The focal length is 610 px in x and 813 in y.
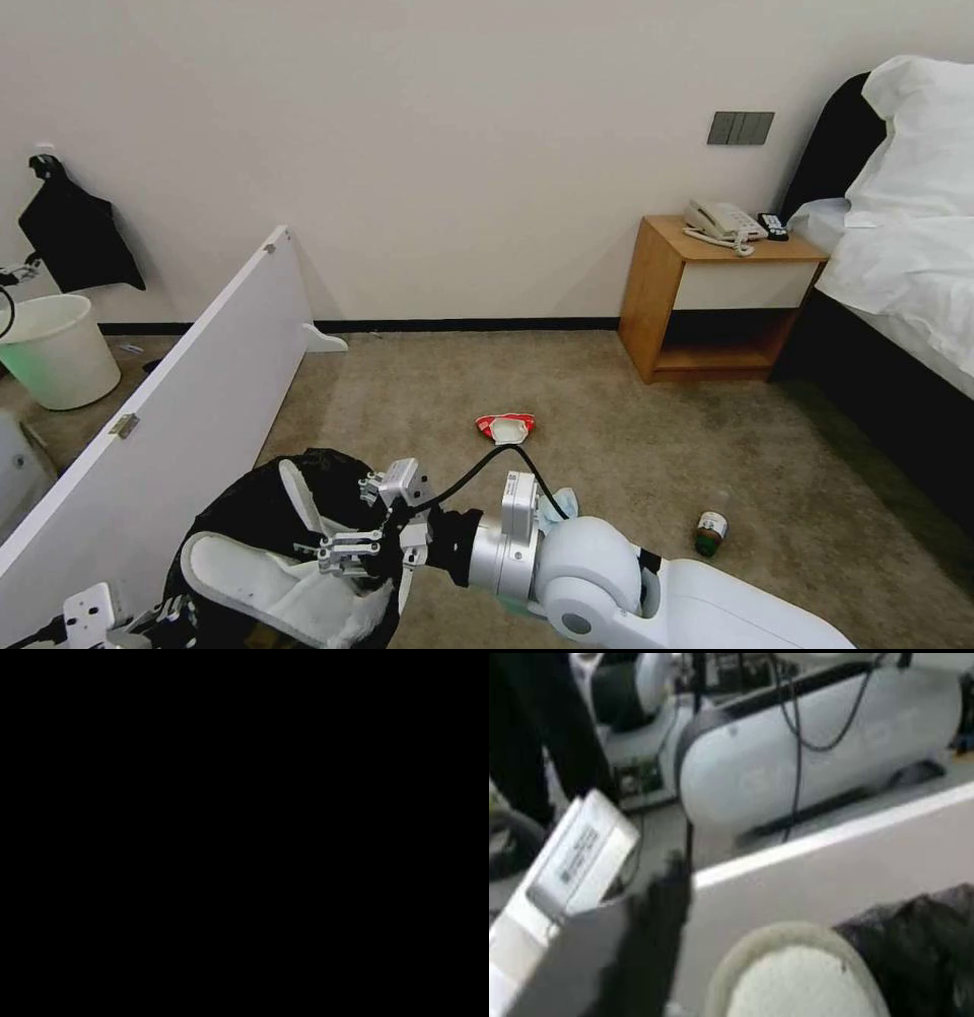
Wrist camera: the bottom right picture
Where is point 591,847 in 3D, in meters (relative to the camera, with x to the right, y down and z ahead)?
(-0.058, 0.005, 0.276)

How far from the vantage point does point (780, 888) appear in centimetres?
50.9

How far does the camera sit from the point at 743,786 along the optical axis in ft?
3.51

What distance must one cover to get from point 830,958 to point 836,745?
80.3cm

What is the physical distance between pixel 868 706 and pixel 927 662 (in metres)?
0.14

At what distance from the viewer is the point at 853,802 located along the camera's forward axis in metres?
1.08

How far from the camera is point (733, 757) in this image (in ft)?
3.50

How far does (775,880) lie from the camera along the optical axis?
50.8 centimetres

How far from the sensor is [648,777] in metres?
2.43

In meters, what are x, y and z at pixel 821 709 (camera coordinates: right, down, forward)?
(0.156, -0.159, 1.044)

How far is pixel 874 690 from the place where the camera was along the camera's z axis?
41.09 inches

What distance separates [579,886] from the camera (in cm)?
27.9

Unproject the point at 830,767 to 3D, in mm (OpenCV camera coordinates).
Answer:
(177, -88, 1063)

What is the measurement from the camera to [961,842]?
0.52 m
